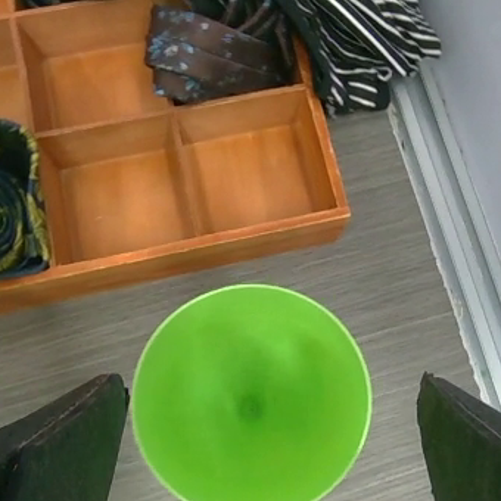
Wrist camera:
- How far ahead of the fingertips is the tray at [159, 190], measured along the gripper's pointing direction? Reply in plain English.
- For the fingertips to be even with the tray, the arm must advance 22.6 cm.
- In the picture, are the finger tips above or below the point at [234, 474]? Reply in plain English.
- The finger tips appear above the point at [234, 474] in the picture.
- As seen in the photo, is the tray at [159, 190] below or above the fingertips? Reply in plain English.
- In the photo, the tray at [159, 190] is above the fingertips.
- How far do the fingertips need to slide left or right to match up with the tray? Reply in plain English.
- The left-right offset of the tray with respect to the end effector is 7.6 cm left.
